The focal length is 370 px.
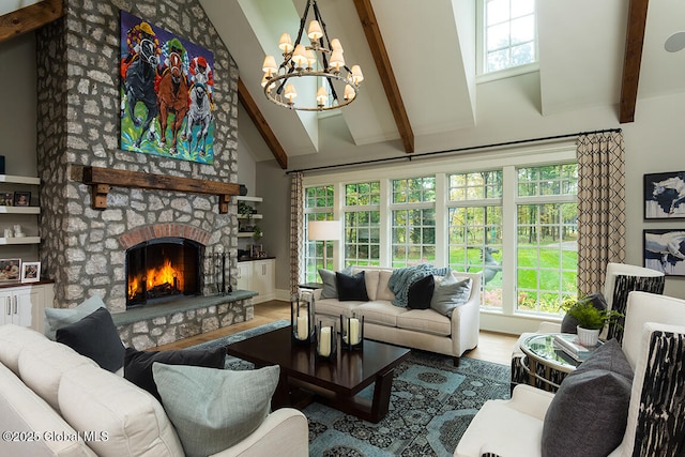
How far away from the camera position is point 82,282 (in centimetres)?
398

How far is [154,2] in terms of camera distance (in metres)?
4.64

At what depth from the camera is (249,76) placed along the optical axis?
19.2ft

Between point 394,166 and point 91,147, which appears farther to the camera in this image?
point 394,166

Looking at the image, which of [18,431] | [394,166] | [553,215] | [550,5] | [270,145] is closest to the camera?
[18,431]

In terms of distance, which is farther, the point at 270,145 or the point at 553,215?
the point at 270,145

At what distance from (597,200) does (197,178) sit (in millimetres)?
5050

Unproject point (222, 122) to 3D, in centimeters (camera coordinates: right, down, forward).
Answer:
(-180, -158, 548)

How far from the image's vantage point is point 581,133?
171 inches

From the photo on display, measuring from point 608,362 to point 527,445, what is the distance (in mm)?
481

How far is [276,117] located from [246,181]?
63.5 inches

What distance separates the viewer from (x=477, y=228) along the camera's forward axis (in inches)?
204

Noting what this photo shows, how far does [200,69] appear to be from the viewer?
16.8 ft

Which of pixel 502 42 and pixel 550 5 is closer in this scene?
pixel 550 5

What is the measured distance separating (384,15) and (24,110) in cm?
444

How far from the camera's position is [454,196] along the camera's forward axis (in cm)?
540

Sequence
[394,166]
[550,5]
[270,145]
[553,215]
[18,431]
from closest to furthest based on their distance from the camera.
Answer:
[18,431] → [550,5] → [553,215] → [394,166] → [270,145]

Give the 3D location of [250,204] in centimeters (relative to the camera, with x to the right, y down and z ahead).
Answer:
(-186, -48, 746)

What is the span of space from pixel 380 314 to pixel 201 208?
115 inches

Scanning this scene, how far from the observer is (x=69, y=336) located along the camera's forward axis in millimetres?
2051

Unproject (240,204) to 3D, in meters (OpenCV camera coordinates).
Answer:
(-1.96, -0.45, 7.03)

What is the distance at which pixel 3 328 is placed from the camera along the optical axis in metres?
1.81

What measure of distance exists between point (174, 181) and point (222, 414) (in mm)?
4046
